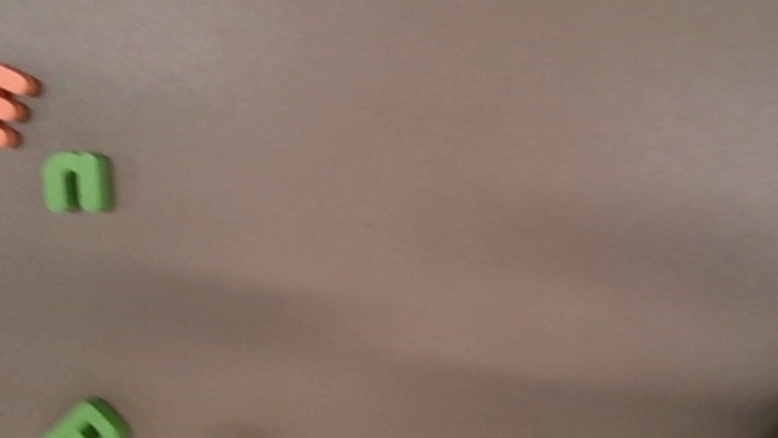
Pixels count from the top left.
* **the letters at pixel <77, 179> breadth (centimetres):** 2.7
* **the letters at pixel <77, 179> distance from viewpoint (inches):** 10.8
